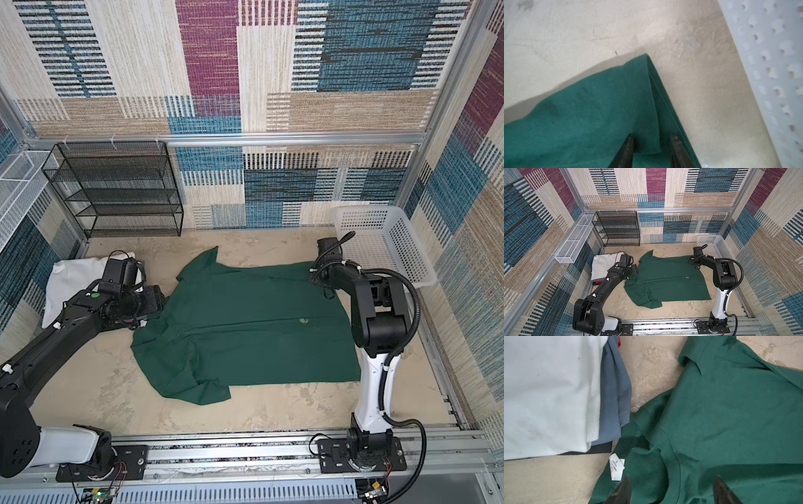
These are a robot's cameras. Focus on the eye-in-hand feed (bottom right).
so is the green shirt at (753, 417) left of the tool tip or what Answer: no
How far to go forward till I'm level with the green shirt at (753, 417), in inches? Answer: Estimated 6.9 in.
